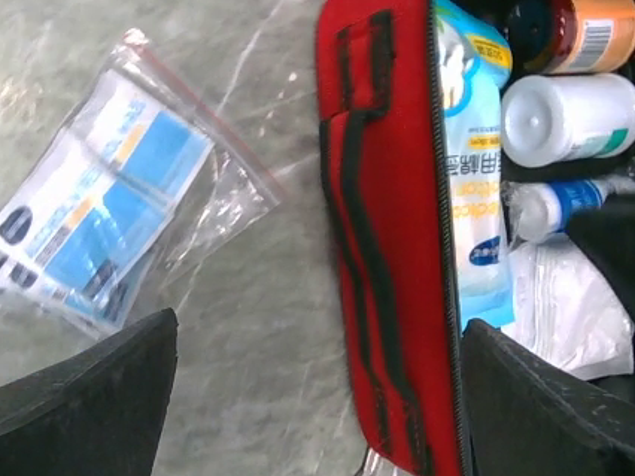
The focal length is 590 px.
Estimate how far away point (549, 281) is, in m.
0.336
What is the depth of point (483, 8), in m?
0.307
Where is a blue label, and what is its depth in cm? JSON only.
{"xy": [576, 194], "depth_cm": 31.3}
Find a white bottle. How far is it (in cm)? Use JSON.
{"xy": [589, 115], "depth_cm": 29.5}
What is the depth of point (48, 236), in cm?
21.5
